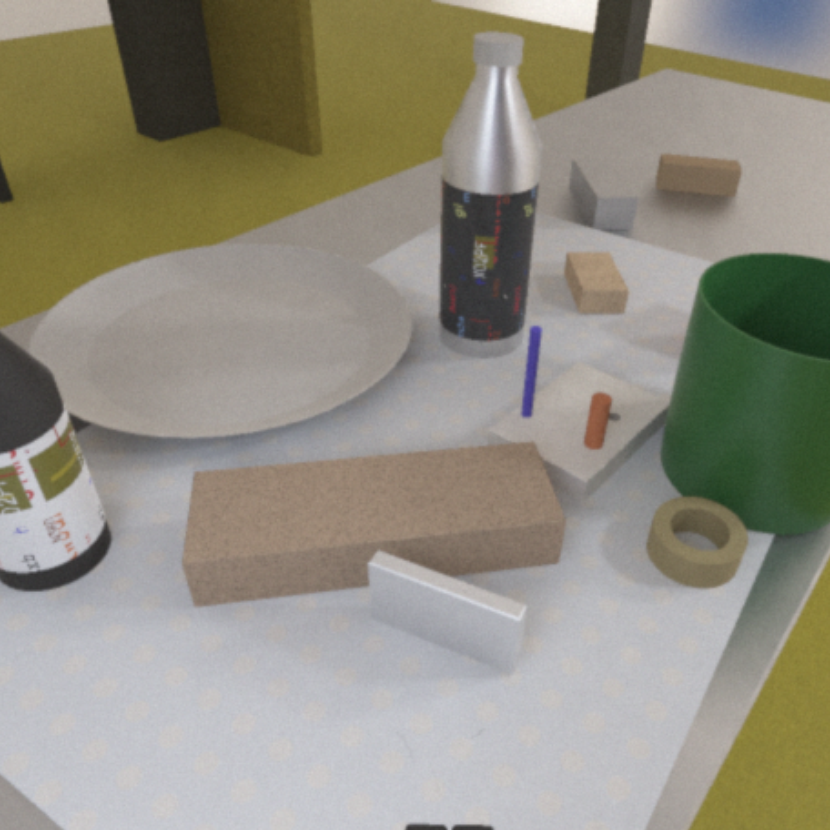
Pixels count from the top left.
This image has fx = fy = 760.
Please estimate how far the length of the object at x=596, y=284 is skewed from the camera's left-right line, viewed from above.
approx. 88°
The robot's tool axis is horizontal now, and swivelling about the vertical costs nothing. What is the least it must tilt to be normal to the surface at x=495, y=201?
approx. 0°
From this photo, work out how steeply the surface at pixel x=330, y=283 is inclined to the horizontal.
approx. 22°
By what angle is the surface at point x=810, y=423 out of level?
approx. 89°
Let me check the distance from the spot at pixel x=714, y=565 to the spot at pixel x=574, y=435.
approx. 12 cm
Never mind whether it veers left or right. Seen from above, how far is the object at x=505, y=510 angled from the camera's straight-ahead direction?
approx. 83°
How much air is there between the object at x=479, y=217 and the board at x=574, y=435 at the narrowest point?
approx. 6 cm
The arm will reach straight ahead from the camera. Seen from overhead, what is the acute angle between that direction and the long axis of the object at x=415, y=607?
approx. 63°
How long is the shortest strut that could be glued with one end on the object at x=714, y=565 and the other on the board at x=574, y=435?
approx. 4 cm
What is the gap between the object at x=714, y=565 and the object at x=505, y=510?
approx. 5 cm
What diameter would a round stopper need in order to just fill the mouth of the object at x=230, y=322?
approx. 26 cm
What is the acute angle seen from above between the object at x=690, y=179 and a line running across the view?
approx. 12°
